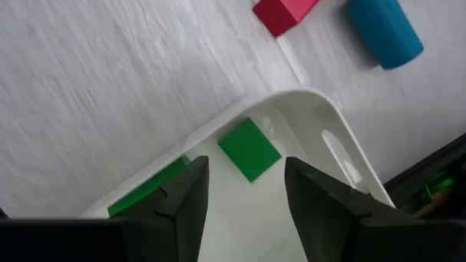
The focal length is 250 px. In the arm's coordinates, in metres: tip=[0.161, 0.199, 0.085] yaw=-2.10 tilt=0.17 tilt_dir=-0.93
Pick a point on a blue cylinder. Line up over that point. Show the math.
Blue cylinder: pixel (376, 14)
Going straight down, the gripper lands at: (234, 127)
Error right in the image ≈ 0.102 m
Error up in the image ≈ 0.082 m
Image right, in the arm's axes = (cos(yaw), sin(yaw)) = (cos(-2.10), sin(-2.10)) = (-0.505, -0.863)
Image up, in the arm's axes = (-sin(yaw), cos(yaw)) = (0.863, -0.505)
Move = error right × image right + error up × image up = 0.102 × (-0.505, -0.863) + 0.082 × (0.863, -0.505) = (0.019, -0.129) m
Target = tip + move = (0.161, 0.199) + (0.019, -0.129) = (0.180, 0.070) m
Distance to move = √(0.019² + (-0.129)²) = 0.130 m
Already lined up (within 0.02 m)? 0.130 ≥ 0.02, so no
